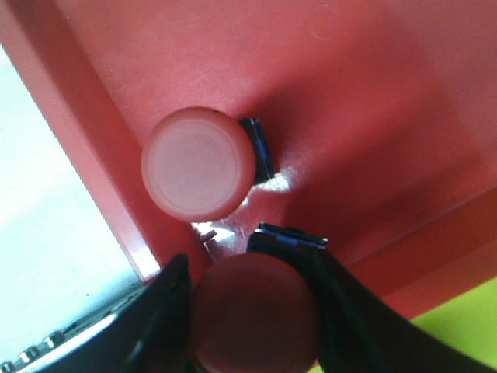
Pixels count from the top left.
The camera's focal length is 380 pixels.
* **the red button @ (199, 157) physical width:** 3.8 cm
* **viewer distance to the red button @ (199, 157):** 12.3 cm
